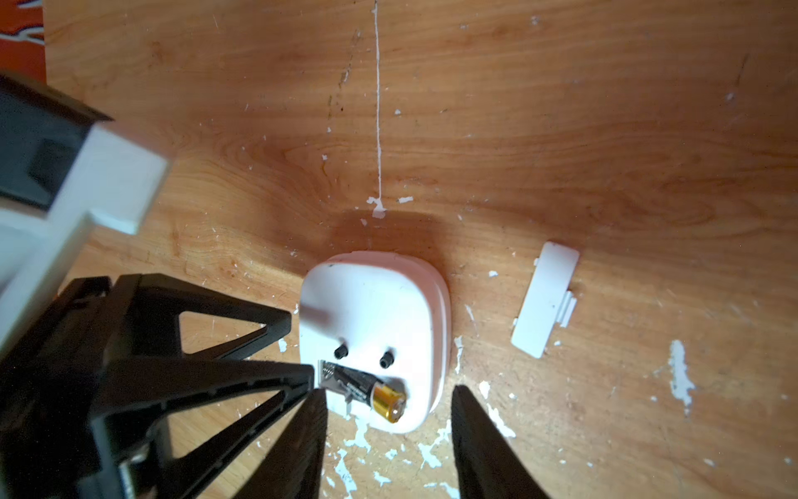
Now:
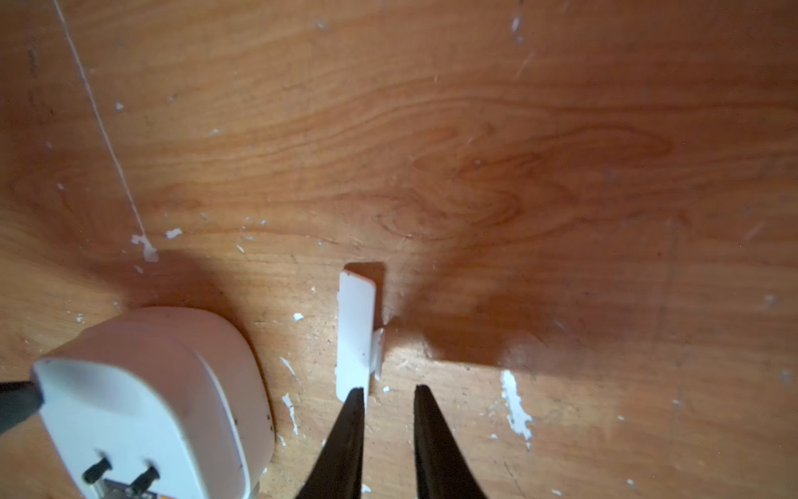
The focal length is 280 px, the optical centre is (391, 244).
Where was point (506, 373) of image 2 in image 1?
[676, 343]
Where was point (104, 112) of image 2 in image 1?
[383, 114]
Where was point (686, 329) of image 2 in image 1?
out of view
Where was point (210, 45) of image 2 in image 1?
[485, 83]
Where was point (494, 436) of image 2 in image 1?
[653, 398]
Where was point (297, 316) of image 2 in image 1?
[492, 273]
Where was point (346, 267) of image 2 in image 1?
[549, 240]
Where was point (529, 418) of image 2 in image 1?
[692, 386]
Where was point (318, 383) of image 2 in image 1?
[493, 330]
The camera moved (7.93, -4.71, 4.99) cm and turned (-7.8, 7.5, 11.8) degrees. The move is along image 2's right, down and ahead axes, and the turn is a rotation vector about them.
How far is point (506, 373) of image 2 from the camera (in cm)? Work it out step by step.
In image 1: (676, 343)
Lens distortion: small, but non-square pixels can throw off triangulation
Depth: about 10.4 cm
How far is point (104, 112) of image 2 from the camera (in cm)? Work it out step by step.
In image 1: (383, 114)
Lens distortion: small, but non-square pixels can throw off triangulation
Depth: about 12.4 cm
